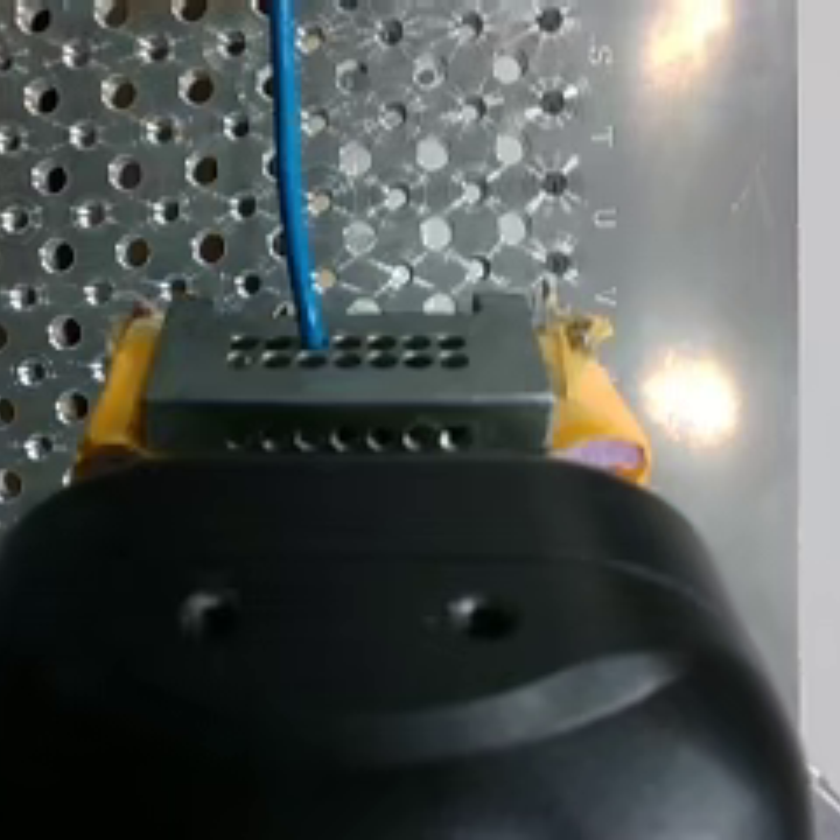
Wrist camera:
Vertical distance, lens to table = 11.1 inches
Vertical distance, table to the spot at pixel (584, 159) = 0.0 inches
